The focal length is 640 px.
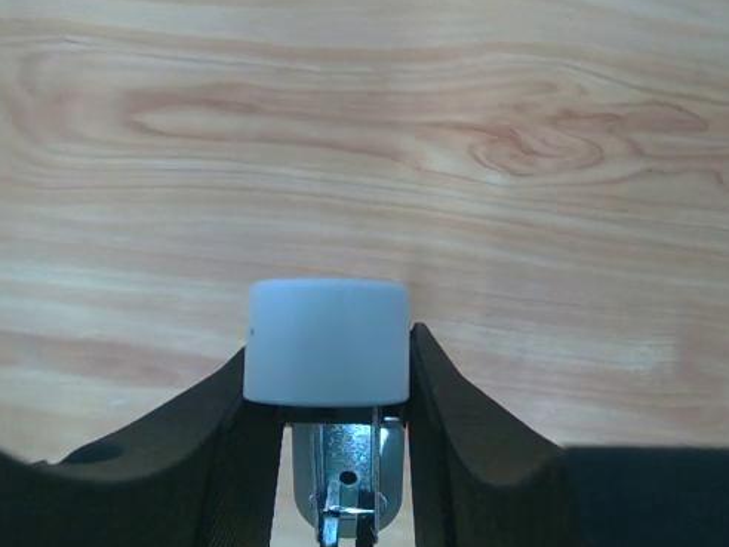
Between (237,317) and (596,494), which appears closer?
(596,494)

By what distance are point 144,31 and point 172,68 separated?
0.018 m

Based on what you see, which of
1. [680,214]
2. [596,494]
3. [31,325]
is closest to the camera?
[596,494]

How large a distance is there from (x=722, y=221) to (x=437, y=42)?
0.119 metres

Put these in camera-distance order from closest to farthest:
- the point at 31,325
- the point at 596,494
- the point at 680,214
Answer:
the point at 596,494, the point at 680,214, the point at 31,325

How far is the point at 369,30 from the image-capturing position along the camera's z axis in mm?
228

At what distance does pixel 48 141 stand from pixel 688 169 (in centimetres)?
23.4

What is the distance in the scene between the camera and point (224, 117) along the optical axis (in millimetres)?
233

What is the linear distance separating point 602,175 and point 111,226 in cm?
18.0

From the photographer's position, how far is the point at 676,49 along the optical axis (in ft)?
0.720

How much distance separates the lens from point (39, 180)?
0.787 feet

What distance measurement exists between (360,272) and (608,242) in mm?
89

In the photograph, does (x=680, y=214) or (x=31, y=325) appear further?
(x=31, y=325)

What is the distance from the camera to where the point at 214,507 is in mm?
70

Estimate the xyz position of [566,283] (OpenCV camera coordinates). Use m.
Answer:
(0.072, 0.004, 0.226)

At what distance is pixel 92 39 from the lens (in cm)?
23.6

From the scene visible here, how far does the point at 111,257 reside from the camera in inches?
9.39

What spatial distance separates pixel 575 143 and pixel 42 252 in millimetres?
201

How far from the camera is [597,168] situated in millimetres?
223

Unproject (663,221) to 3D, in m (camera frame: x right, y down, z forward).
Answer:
(0.105, -0.018, 0.222)

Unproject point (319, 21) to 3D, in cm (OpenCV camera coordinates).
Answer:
(-1.6, -9.2, 22.9)

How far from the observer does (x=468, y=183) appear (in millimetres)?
227
